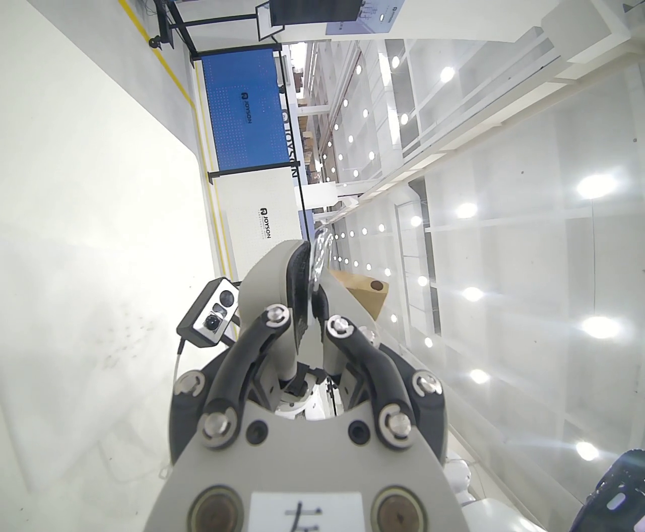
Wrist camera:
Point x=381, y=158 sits 876 cm from the camera.
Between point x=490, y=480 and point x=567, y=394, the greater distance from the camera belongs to point x=490, y=480.
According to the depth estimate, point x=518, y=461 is 659 cm from the camera.
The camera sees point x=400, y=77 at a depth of 784 cm.
